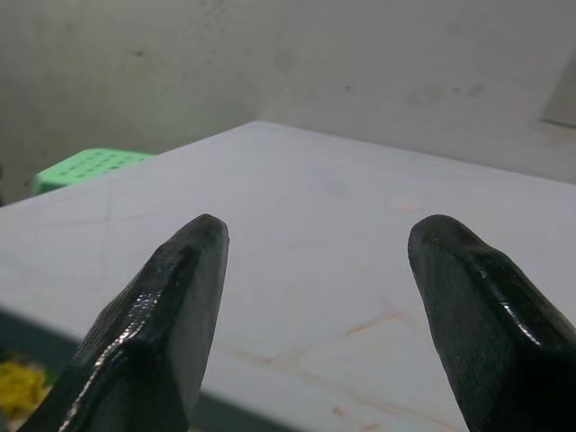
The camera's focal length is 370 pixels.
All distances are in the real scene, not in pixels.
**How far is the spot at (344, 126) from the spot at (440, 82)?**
0.244 m

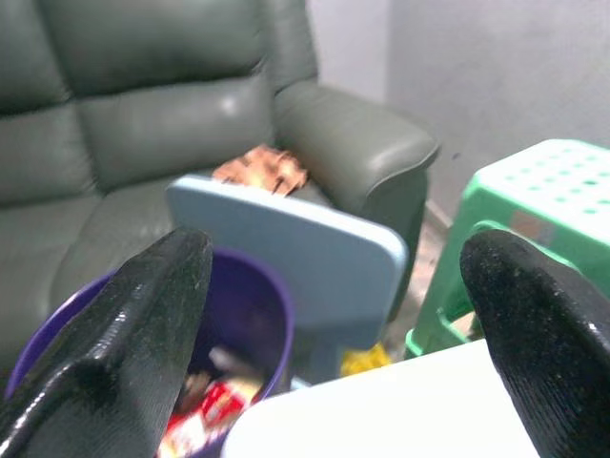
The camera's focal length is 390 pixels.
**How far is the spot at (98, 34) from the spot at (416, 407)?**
1.112 m

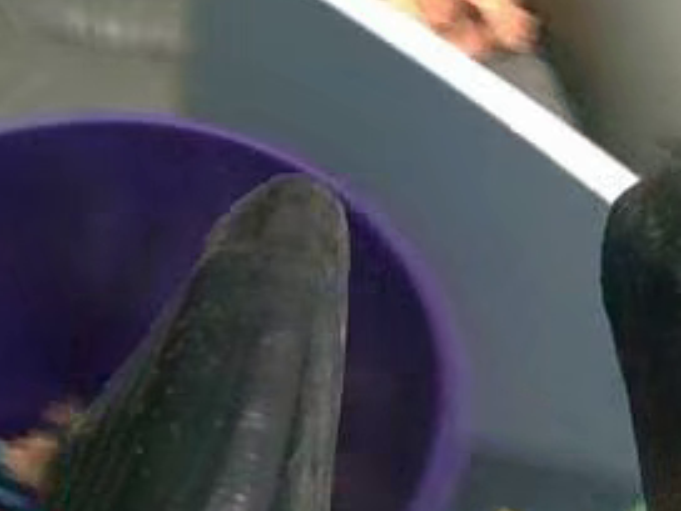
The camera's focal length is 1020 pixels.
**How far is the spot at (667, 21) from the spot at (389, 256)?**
0.444 m

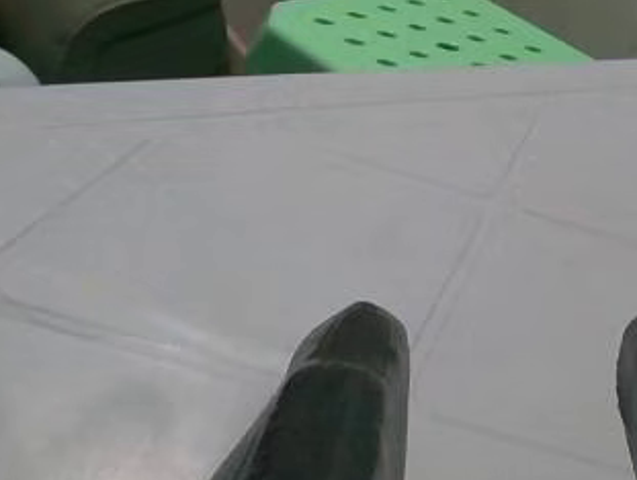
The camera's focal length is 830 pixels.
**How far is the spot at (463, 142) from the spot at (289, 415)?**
0.260 m

